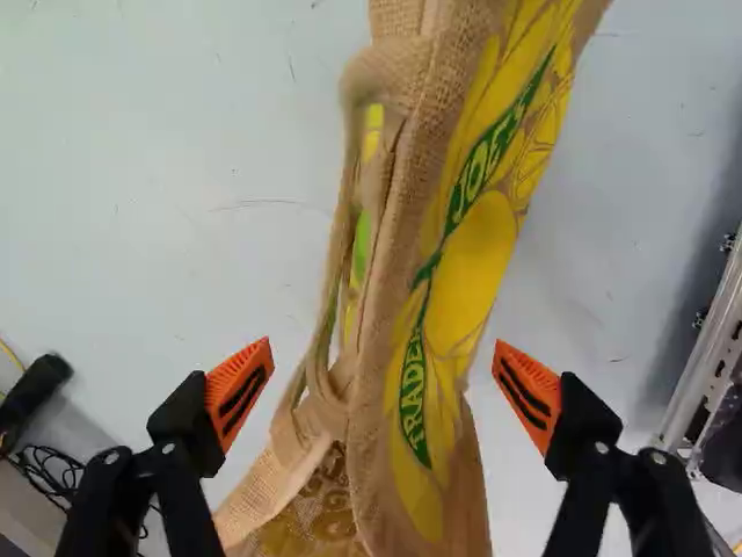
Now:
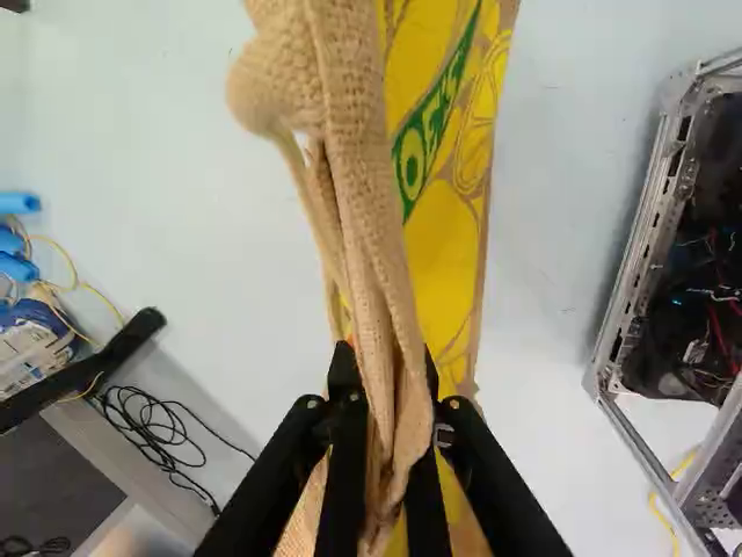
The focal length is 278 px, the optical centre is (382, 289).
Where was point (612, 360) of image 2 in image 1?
[691, 440]
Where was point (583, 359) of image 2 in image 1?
[640, 423]
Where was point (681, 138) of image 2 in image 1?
out of view
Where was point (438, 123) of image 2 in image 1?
moved
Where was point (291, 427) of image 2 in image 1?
on the gripper
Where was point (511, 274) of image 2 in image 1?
[541, 313]
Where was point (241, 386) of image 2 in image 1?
hidden
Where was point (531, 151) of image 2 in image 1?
[576, 133]
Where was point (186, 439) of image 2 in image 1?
hidden
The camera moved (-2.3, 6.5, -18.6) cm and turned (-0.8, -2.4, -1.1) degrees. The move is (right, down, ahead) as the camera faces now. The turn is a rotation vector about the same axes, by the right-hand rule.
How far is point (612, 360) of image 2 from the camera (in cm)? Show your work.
Same point in image 1: (691, 440)
Lens distortion: too large to triangulate
Depth ≈ 51.3 cm
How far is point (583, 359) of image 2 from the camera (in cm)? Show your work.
Same point in image 1: (640, 423)
Lens distortion: small
With the camera's turn undone = (640, 423) rotated by (0.8, 2.4, 1.1) degrees = (658, 429)
Parallax in x = 658 − 583 = 75 px
Pixels from centre = 658 − 382 = 276 px
Depth = (focal length × move right − pixels from centre × move ahead) ÷ parallax = (278 × (-2.3) − 276 × (-18.6)) ÷ 75 = (-639.4 − (-5133.6)) ÷ 75 = 4494.2 ÷ 75 = 59.9 cm
